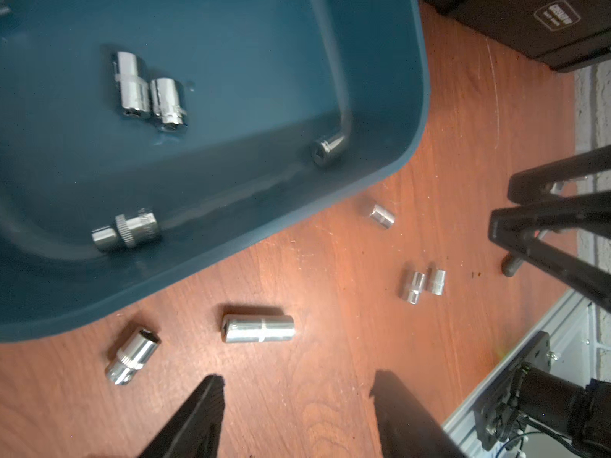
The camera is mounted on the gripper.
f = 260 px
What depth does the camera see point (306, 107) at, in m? It's 0.188 m away.
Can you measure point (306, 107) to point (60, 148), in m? It's about 0.144 m.
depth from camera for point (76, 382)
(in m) About 0.136 m.
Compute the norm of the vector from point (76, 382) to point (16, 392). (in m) Roughly 0.023 m.
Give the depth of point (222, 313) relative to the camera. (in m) I'd estimate 0.172 m.
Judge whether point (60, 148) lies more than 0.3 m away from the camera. no
